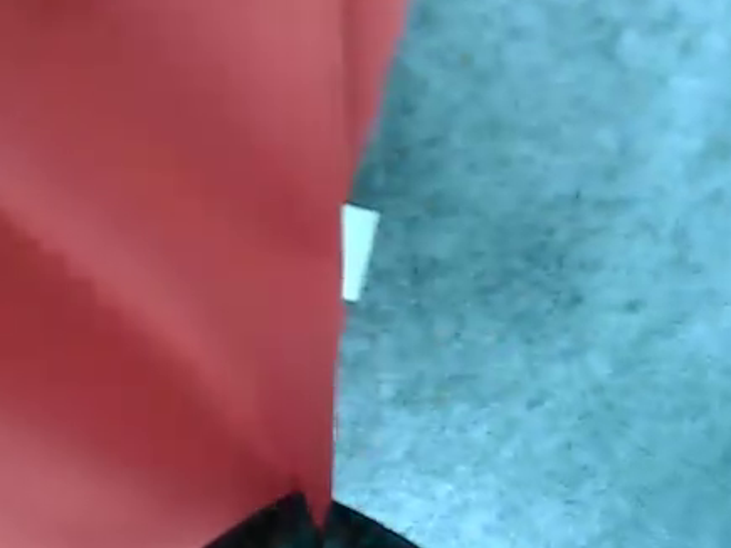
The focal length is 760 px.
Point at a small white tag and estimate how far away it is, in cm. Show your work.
Pixel: (355, 251)
Edges: (360, 207), (360, 296)
Apparent span = 296 − 207 = 89 px
Real span ≈ 1.5 cm
Depth = focal length × real span / apparent span = 760 × 1.5 / 89 = 12.8 cm
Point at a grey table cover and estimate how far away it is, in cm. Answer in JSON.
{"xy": [632, 286], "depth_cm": 14.7}
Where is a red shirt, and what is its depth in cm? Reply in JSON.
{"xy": [79, 321], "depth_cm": 10.9}
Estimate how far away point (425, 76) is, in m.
0.113
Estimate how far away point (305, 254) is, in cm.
11.4
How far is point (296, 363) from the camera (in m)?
0.123
